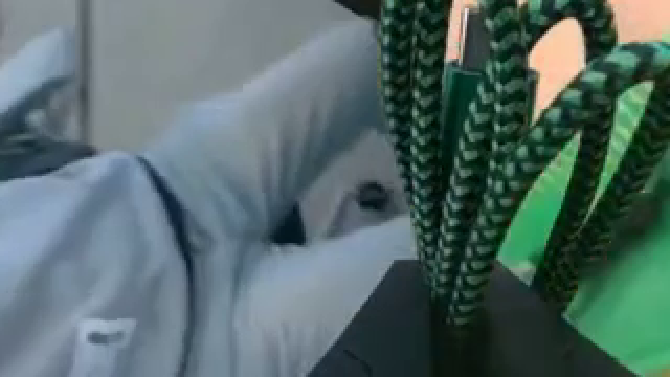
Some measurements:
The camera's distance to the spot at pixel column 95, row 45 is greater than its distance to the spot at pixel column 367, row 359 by 256 cm.
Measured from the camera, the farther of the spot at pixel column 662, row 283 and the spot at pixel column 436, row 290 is the spot at pixel column 662, row 283.
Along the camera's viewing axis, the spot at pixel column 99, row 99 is 251 cm out.
